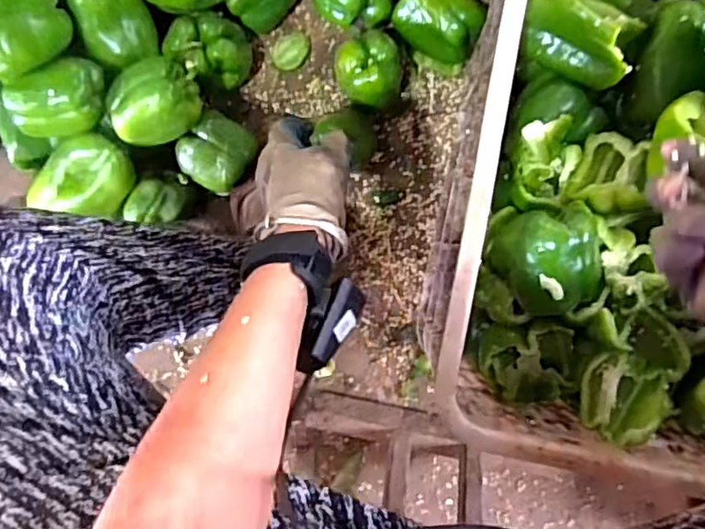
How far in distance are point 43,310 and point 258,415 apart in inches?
5.78

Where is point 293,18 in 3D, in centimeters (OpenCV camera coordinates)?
(-7.0, -30.3, 71.0)

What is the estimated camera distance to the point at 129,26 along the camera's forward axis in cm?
63.0

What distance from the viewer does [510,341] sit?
1.684ft

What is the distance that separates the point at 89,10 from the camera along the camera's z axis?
0.60 metres

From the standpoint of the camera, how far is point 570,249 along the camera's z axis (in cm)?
42.9

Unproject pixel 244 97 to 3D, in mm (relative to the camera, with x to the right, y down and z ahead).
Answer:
(-127, -205, 719)

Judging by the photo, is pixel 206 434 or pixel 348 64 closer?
pixel 206 434

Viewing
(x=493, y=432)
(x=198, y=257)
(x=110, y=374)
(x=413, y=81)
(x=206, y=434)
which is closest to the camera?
(x=206, y=434)

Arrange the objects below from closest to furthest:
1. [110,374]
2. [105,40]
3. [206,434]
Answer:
[206,434]
[110,374]
[105,40]

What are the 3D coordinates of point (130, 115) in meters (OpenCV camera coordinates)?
(-0.218, -0.151, 0.605)

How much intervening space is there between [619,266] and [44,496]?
1.331 ft

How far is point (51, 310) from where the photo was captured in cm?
38.4

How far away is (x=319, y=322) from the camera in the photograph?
1.416 ft

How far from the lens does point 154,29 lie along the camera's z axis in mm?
654

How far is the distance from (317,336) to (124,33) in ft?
1.36

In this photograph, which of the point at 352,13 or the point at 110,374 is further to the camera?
the point at 352,13

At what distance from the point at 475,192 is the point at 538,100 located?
169mm

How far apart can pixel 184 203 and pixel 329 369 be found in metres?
0.25

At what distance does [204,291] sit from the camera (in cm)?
53.4

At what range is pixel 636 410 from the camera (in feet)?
1.61

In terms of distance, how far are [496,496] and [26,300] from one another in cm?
56.7
